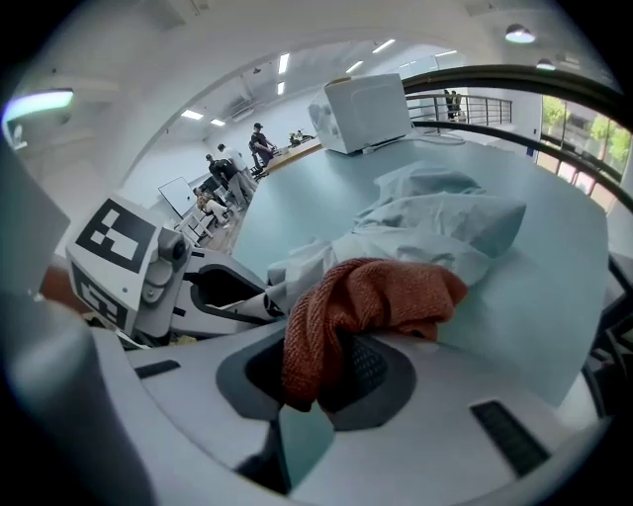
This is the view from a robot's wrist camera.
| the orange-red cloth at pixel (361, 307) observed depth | 0.08 m. |
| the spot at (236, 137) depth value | 4.45 m. |
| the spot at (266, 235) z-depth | 0.32 m. |
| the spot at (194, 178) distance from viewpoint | 3.73 m. |
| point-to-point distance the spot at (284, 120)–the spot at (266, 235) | 6.15 m. |
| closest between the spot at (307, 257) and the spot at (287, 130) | The spot at (307, 257). |
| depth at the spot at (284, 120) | 4.27 m. |
